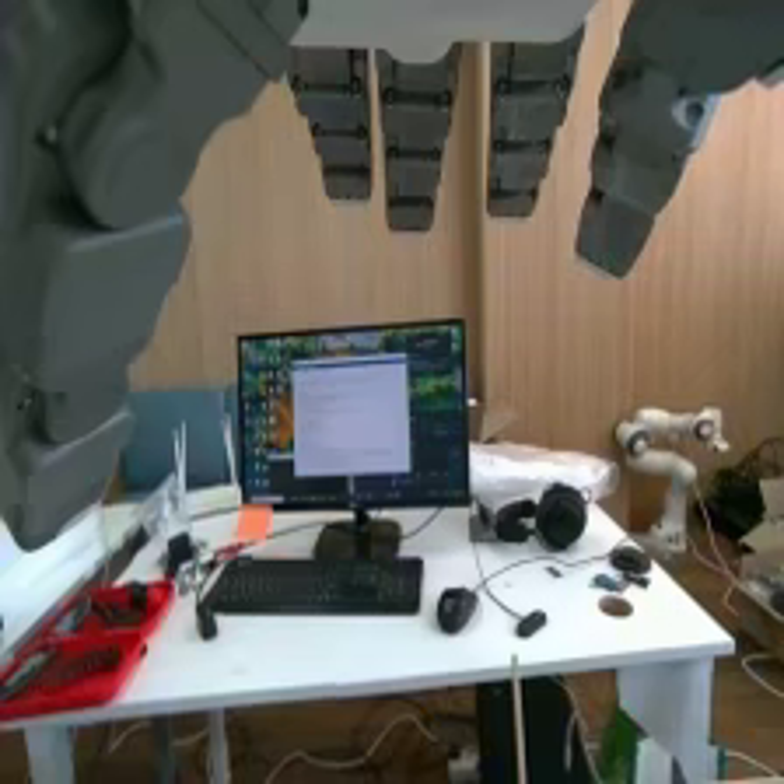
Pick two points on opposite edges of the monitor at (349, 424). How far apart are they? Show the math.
Physical span ≈ 53.6 cm
Edges: (243, 430), (467, 418)
Apparent span = √((467 − 243)² + (430 − 418)²) = 224 px
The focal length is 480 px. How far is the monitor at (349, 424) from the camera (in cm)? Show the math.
Distance from the camera = focal length × physical span / apparent span = 480 × 53.6 / 224 = 114.9 cm
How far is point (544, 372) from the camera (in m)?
2.671
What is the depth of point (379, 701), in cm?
182.0
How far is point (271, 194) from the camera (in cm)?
273.1
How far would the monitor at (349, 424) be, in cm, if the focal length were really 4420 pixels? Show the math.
Distance from the camera = focal length × physical span / apparent span = 4420 × 53.6 / 224 = 1057.6 cm
